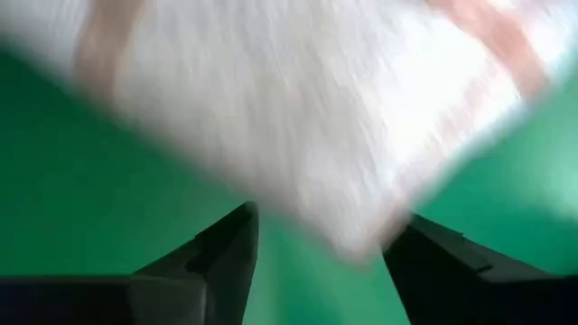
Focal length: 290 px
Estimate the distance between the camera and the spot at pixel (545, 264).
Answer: About 310 millimeters.
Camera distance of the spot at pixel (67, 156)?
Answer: About 177 millimeters.
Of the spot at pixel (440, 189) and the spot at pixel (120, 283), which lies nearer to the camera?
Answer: The spot at pixel (120, 283).
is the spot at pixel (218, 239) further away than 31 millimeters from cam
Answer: Yep.
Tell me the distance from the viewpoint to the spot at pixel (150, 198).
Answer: About 194 millimeters.
